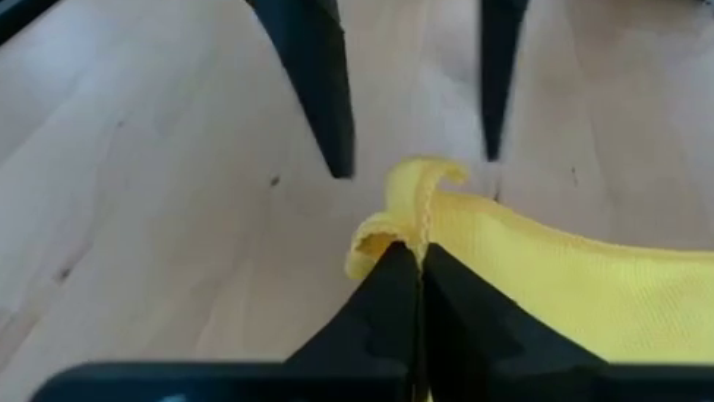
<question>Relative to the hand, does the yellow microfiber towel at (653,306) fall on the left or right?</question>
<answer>right</answer>
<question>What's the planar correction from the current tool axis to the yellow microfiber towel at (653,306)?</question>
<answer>right: 85 mm; down: 38 mm</answer>
